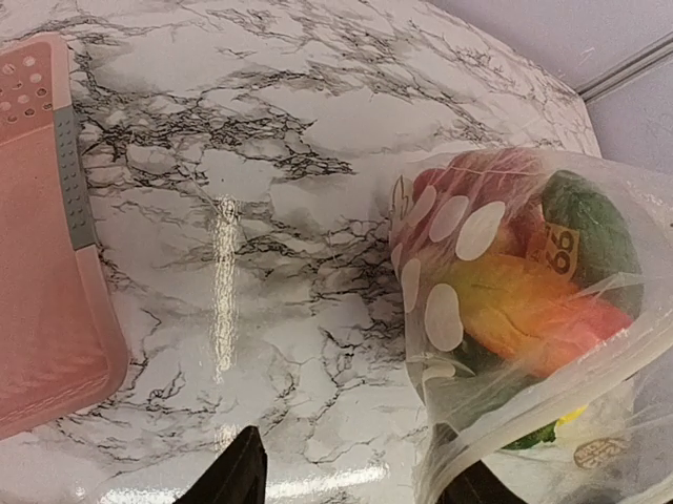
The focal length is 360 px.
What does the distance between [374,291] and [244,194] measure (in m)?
0.125

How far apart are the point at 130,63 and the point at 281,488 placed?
0.355 metres

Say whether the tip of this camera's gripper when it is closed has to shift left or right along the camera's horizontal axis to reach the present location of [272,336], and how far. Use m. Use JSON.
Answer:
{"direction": "left", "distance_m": 0.050}

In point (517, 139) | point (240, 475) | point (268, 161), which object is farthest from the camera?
point (517, 139)

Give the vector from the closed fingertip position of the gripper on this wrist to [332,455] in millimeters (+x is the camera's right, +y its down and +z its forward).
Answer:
(-9, 92, 143)

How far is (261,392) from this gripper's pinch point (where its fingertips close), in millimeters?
150

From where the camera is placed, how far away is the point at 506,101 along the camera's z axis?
0.429 metres

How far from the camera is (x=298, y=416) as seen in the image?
0.764ft

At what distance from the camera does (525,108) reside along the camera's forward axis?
0.448 m

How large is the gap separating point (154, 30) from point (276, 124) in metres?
0.153

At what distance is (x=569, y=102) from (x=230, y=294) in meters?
0.681

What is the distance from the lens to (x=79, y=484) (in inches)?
6.22

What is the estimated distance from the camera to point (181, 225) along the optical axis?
0.748 feet

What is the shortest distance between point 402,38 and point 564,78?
436mm

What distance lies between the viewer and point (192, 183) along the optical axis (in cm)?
23.7

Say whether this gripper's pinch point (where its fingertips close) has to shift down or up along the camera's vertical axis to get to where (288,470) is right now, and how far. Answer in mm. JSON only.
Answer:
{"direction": "down", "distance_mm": 98}

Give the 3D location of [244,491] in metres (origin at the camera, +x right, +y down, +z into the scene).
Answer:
(-0.025, 0.059, 0.074)

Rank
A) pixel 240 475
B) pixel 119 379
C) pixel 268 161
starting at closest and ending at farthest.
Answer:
pixel 240 475
pixel 119 379
pixel 268 161

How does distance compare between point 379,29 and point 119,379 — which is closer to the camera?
point 119,379

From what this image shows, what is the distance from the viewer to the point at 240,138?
25.9cm

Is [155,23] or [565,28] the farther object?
[565,28]

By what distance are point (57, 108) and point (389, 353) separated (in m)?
0.278

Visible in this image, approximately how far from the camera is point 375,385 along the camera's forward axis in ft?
0.860

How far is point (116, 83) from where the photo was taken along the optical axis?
22.3 centimetres

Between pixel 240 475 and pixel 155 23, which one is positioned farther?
pixel 155 23

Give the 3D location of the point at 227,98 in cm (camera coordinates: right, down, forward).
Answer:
(-9.5, -13.2, 26.1)

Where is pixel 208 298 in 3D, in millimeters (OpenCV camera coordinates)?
(-90, 27, 226)
